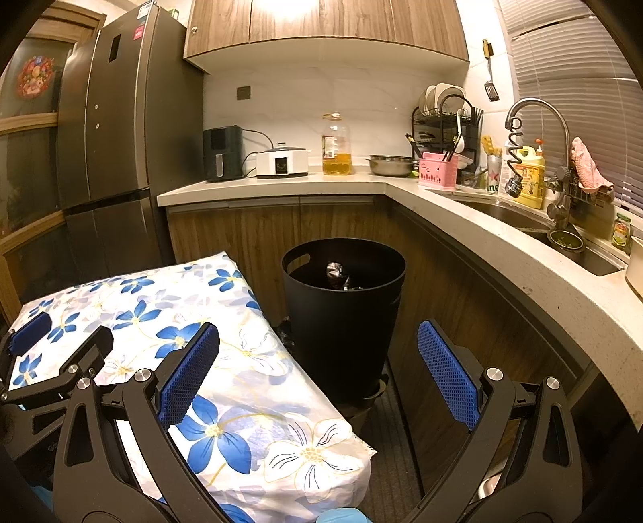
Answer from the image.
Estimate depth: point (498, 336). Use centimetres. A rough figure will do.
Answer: 30 cm
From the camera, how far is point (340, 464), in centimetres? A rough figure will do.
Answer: 17 cm
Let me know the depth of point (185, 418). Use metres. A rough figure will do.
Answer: 0.20 m
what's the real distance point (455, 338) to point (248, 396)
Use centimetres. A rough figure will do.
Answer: 43 cm
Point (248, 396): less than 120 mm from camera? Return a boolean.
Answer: false
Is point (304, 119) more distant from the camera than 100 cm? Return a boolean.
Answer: true
